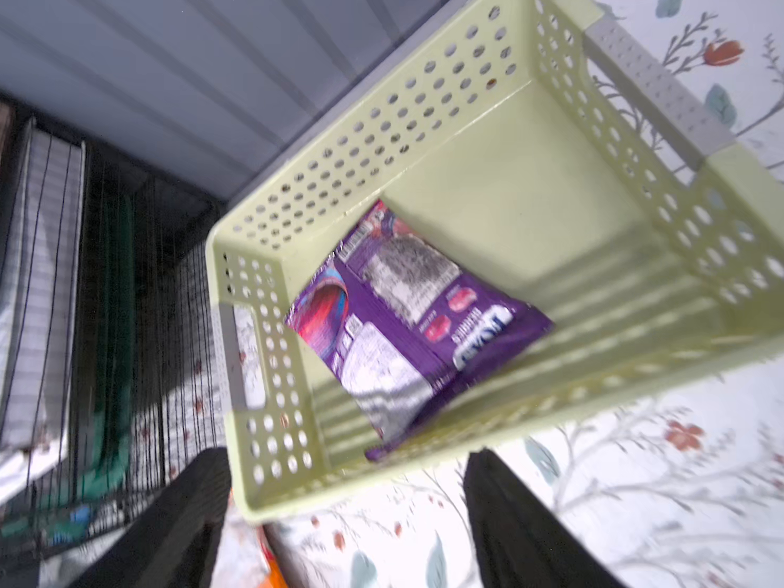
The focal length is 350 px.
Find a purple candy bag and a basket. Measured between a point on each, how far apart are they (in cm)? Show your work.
Purple candy bag: at (409, 330), depth ≈ 24.1 cm
Basket: at (683, 281), depth ≈ 19.5 cm
Offset across the image ≈ 14.7 cm
Depth offset = 24.1 - 19.5 = 4.6 cm
Distance = sqrt(offset across the image^2 + depth offset^2) = sqrt(14.7^2 + 4.6^2) = 15.4 cm
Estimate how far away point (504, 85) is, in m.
0.26
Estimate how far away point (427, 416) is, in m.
0.23
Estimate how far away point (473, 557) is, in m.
0.22
